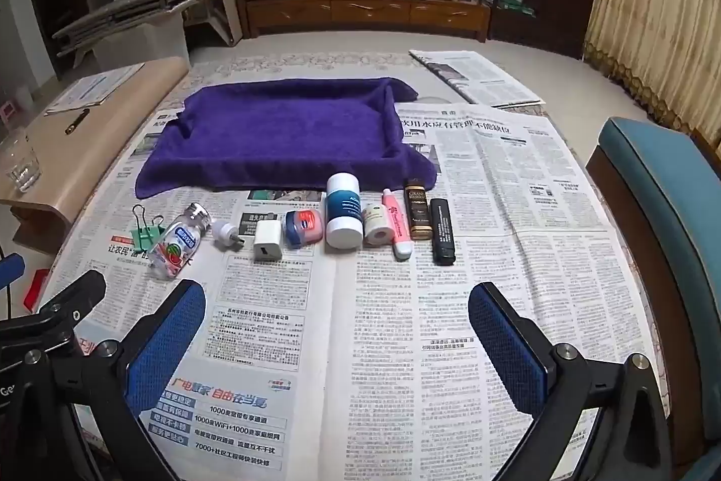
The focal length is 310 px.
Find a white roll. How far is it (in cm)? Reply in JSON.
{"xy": [379, 231], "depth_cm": 29.7}
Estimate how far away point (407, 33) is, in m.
1.999
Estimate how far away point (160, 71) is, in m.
0.585
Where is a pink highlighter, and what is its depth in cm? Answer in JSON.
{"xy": [401, 242], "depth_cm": 29.9}
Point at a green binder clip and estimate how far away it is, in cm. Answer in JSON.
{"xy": [145, 236], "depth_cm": 30.5}
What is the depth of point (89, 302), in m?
0.118
